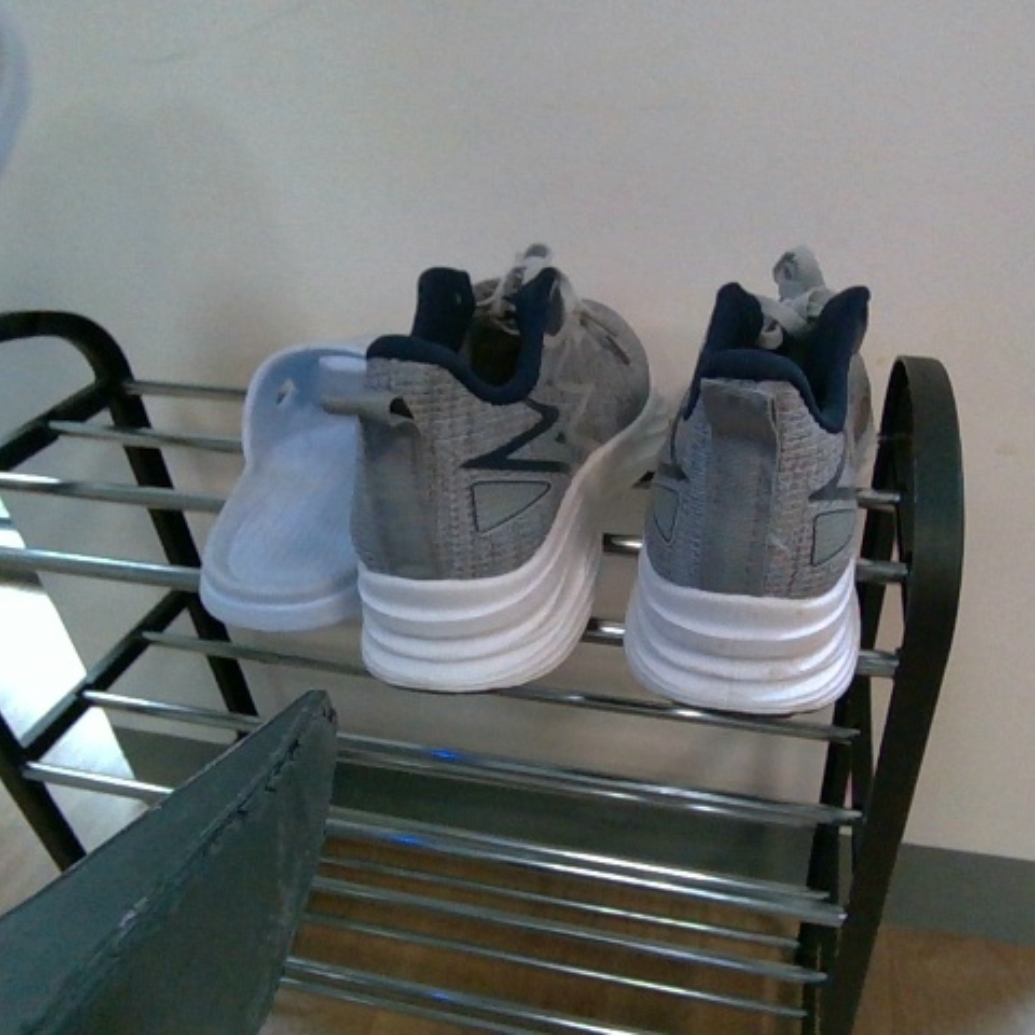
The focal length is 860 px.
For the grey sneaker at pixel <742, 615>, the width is 6.6 cm.
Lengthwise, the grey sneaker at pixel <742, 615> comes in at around 14.2 cm.
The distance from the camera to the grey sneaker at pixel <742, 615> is 28.3 cm.
